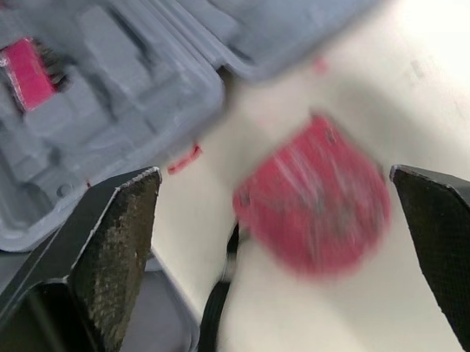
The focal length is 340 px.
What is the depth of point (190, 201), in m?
0.161
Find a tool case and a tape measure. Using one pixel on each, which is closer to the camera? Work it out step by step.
Tool case: pixel (97, 61), depth: about 18.7 cm
Tape measure: pixel (313, 192), depth: about 14.9 cm
Depths: 14.9 < 18.7
Answer: tape measure
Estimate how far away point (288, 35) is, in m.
0.186
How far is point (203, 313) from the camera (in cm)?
13.9
